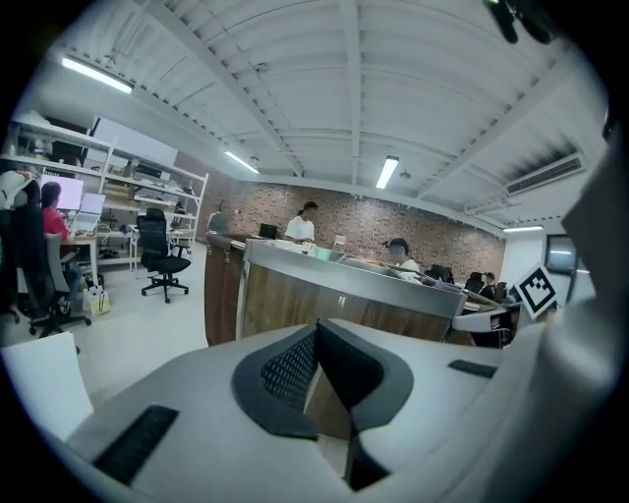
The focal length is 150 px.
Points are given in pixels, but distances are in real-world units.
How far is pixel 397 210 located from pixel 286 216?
2.929m

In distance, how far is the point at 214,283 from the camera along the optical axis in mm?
599

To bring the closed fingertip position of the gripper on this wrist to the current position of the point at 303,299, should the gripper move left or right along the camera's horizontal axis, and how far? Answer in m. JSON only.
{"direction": "left", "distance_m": 0.046}

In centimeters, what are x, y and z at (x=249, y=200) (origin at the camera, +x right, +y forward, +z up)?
(-204.1, 424.3, 151.0)

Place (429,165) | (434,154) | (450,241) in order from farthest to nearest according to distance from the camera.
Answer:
(450,241), (429,165), (434,154)

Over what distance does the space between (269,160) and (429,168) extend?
3.697 meters

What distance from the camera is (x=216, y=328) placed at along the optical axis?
2.015 feet

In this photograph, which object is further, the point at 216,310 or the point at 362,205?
the point at 362,205

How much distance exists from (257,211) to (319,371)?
4.397 metres

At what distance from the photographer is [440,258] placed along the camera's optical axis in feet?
10.387

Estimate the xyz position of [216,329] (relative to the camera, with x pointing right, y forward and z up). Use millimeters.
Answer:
(-496, 614, -405)

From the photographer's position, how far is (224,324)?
586 mm

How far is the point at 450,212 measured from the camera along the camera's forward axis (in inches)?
119.58

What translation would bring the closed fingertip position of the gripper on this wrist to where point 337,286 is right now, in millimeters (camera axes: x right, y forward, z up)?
(57, 312, -54)

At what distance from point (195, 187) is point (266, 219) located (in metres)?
2.707

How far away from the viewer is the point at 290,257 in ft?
1.502

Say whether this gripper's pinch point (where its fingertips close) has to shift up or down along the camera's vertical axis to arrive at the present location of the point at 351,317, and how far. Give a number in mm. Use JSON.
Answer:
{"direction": "down", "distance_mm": 151}

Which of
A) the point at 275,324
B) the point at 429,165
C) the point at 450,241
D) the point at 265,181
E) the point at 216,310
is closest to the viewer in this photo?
the point at 275,324

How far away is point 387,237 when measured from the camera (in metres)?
3.467

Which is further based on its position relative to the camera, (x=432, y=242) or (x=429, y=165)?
(x=432, y=242)

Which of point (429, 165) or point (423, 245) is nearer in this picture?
point (429, 165)

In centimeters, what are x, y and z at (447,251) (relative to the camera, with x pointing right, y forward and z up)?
(345.9, 312.1, -6.2)

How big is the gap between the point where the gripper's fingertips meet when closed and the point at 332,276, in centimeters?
31.8

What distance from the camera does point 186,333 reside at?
1052 millimetres

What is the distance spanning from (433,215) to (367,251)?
2.072 meters

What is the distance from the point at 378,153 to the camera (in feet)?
7.563

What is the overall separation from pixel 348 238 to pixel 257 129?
10.124 ft
